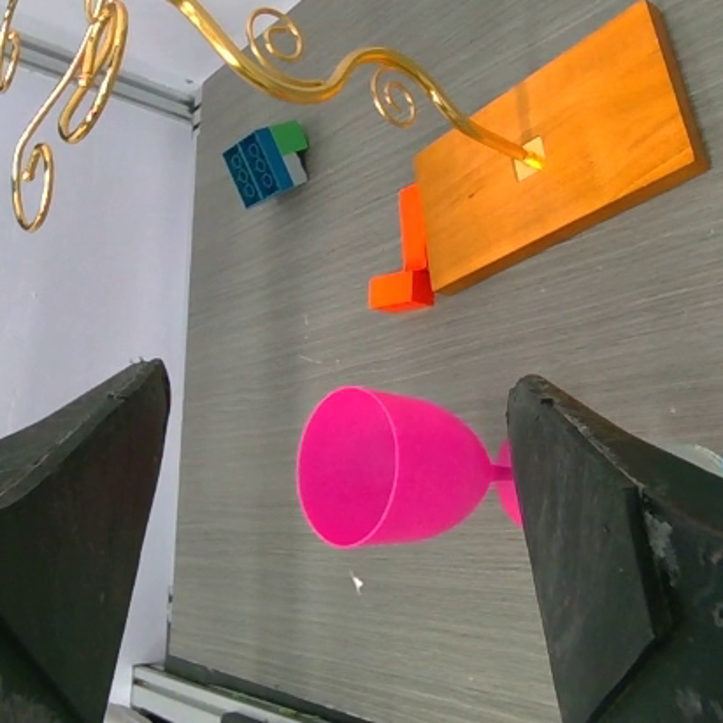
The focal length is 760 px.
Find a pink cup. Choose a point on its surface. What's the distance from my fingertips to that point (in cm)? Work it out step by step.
Where the fingertips would meet: pixel (332, 390), depth ≈ 14.9 cm
Pink cup: pixel (397, 472), depth ≈ 36.3 cm
Forward = object depth − fingertip depth = 36.3 − 14.9 = 21.4 cm
Right of the fingertips ≈ 2.7 cm
Down from the fingertips ≈ 6.4 cm
Straight-line distance = √(forward² + right² + down²) = √(21.4² + 2.7² + 6.4²) = 22.5 cm
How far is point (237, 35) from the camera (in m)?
0.93
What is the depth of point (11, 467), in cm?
9.4
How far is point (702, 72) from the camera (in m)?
0.45
